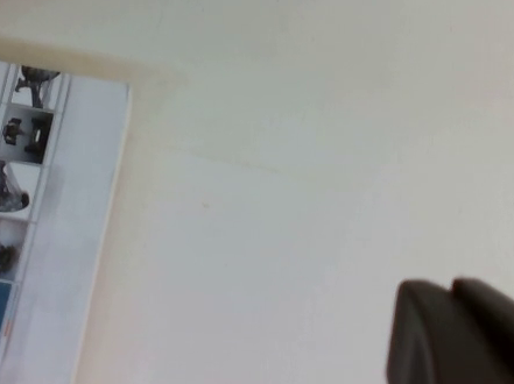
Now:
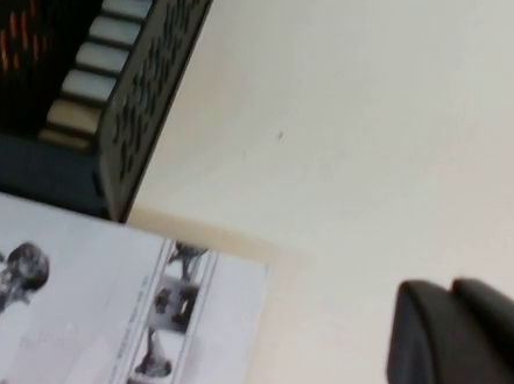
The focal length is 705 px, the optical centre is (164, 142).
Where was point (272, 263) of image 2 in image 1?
[132, 83]
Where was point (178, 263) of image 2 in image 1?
[27, 90]
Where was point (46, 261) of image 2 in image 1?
out of view
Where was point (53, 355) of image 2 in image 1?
out of view
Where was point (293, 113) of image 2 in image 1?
out of view
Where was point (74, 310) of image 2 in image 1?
out of view
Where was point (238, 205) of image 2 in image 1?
[91, 24]
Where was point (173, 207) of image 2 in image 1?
[17, 32]
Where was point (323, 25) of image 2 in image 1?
out of view
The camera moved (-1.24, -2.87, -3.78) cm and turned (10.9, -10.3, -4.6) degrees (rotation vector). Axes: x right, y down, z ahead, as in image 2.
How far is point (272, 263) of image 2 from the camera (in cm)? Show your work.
Same point in image 1: (132, 83)
Lens distortion: small
Corrected for the turn = (132, 83) rotated by (-10.9, 10.3, 4.6) degrees = (259, 221)
Disparity in y = 221 - 263 = -42 px
Pixels from centre = 221 - 142 = 79 px
Depth = (focal length * move down - pixels from centre * move ahead) / disparity = (705 * (-2.87) - 79 * (-3.78)) / (-42) = (-2023.35 - (-298.62)) / (-42) = -1724.73 / (-42) = 41.1 cm
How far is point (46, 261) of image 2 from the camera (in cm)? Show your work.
Same point in image 1: out of view, so can't triangulate
Depth by eye: about 38.3 cm
